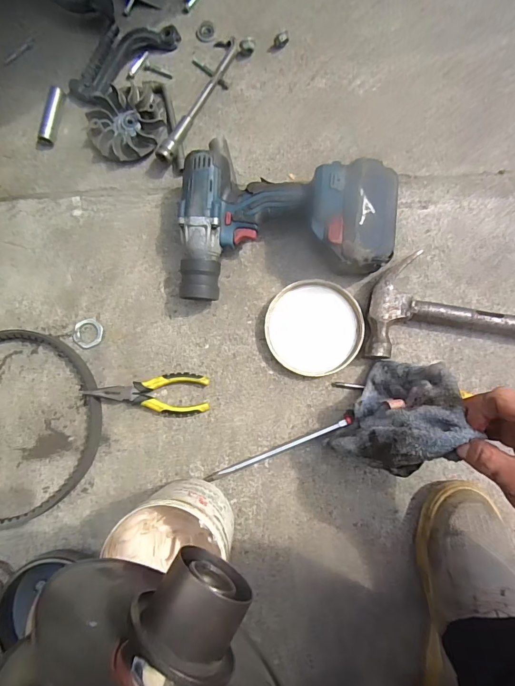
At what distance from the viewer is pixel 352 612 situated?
0.45 metres

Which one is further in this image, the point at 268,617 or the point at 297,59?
the point at 297,59

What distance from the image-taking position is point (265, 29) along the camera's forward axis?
550 mm

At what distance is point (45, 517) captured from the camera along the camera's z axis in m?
0.48

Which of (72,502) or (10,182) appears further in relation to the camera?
(10,182)

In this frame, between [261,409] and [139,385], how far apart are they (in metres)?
0.16

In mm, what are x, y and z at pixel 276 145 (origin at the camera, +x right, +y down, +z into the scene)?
(27, -274, 527)

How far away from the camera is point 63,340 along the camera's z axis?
1.665ft

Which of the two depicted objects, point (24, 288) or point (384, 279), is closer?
point (384, 279)

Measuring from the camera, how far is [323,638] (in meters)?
0.45

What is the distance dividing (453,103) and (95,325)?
57.7cm

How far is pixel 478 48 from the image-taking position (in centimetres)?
53.4

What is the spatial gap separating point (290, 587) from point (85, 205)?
56.6cm

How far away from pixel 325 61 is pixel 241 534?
647 mm

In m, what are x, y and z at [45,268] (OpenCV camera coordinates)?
(-0.290, -0.103, 0.522)

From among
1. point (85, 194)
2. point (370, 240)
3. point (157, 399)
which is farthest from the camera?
point (85, 194)

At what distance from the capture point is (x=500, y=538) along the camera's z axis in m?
0.41

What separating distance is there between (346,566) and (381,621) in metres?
0.07

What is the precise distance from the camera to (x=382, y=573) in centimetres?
45.4

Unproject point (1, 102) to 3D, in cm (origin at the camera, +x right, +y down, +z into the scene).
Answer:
(-37.2, -35.0, 55.3)

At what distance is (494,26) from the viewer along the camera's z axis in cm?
53.5

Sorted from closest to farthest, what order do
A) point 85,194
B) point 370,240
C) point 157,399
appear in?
point 370,240, point 157,399, point 85,194

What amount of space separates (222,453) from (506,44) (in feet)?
2.24
